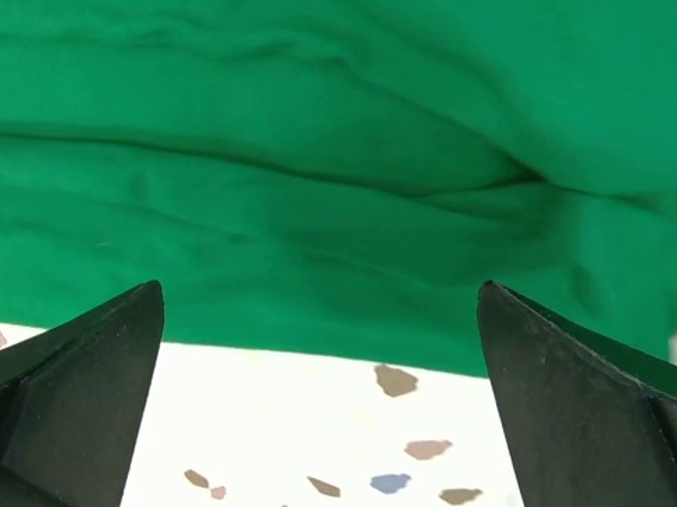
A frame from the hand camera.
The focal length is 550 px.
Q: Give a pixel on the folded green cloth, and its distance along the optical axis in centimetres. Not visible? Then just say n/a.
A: (287, 97), 18.3 centimetres
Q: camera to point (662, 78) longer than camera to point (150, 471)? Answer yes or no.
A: No
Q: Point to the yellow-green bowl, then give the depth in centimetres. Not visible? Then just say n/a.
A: n/a
